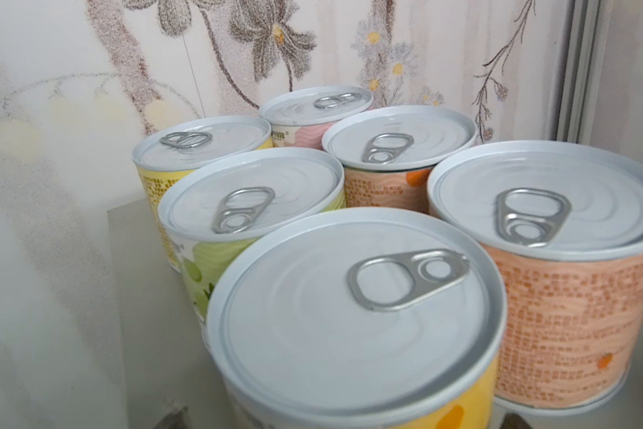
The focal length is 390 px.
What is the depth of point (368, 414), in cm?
7.2
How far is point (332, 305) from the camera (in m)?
0.099
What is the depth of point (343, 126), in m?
0.210
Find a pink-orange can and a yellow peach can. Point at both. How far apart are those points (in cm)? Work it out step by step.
Pink-orange can: at (571, 215), depth: about 12.0 cm
Yellow peach can: at (354, 343), depth: about 8.8 cm
Offset in the image plane: about 7.3 cm
Depth offset = 12.0 - 8.8 = 3.2 cm
Total distance = sqrt(offset in the image plane^2 + depth offset^2) = sqrt(7.3^2 + 3.2^2) = 8.0 cm
